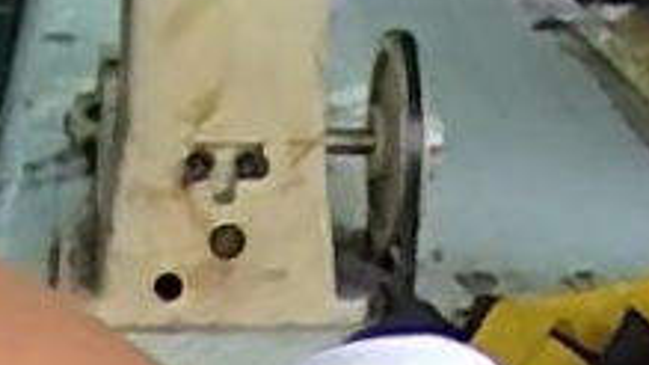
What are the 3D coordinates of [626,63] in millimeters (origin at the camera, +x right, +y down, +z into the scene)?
(247, -97, 1386)

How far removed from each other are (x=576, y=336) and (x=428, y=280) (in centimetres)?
13.2

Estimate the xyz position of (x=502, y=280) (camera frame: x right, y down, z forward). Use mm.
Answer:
(102, 56, 986)

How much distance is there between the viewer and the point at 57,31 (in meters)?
1.278

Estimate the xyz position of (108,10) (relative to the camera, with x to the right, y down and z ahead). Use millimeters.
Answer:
(-156, -125, 1261)

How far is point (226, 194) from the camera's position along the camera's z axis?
876mm

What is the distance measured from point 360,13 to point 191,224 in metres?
0.520

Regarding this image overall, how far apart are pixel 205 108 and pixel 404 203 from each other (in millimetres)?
122

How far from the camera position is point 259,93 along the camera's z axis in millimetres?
837

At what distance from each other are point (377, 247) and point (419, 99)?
0.322 ft

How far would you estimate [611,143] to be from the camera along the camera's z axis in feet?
4.116

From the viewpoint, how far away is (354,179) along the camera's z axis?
1141 mm

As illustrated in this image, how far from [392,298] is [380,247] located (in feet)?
0.094

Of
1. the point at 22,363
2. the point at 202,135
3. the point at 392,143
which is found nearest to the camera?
the point at 22,363

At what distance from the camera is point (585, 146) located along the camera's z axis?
4.102ft

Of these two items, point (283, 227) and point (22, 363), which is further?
point (283, 227)

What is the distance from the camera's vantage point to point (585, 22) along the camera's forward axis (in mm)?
1474

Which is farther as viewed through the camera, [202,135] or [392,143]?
[392,143]

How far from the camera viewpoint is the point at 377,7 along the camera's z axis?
139.4cm

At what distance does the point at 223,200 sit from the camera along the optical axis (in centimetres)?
87.9

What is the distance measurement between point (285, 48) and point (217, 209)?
8.9 centimetres

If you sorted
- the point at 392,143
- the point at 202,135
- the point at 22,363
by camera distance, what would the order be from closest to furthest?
the point at 22,363 → the point at 202,135 → the point at 392,143
